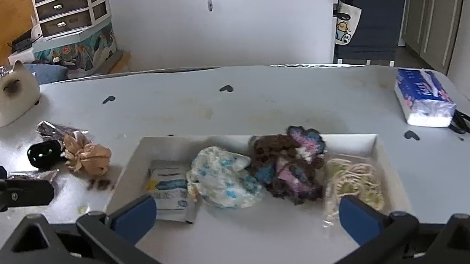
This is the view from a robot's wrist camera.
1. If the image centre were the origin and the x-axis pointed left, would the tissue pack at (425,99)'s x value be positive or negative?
negative
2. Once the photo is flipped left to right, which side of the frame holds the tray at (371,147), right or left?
left
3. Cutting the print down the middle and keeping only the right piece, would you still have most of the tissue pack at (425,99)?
yes
